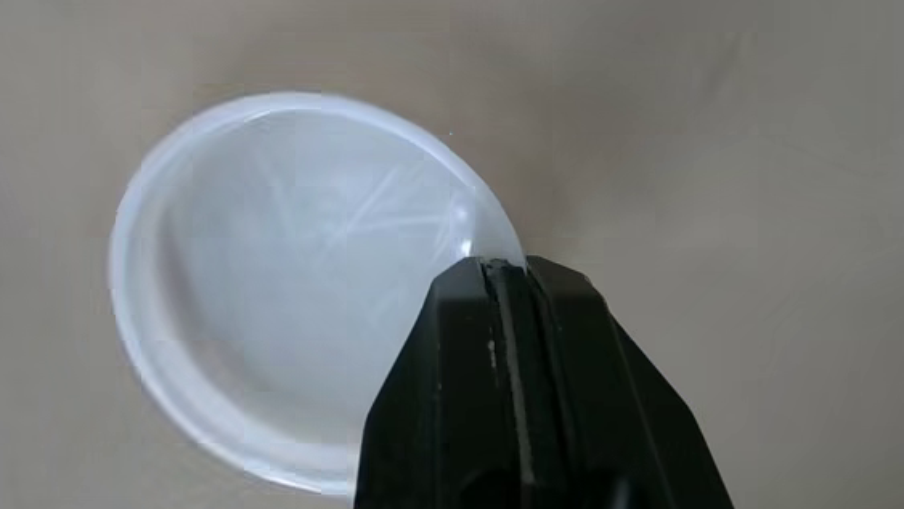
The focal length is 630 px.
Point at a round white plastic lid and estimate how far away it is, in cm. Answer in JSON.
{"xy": [286, 228], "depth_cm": 10.6}
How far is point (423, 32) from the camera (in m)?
0.108
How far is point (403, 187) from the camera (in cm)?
10.0
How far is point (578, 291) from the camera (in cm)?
7.6
